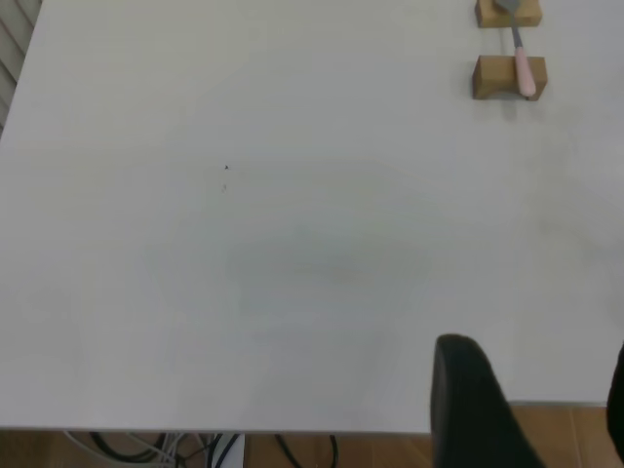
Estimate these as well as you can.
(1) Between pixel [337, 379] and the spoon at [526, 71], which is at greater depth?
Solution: spoon at [526, 71]
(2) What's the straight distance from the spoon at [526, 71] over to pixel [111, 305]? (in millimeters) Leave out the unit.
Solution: 420
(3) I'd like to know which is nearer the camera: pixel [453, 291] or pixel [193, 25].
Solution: pixel [453, 291]
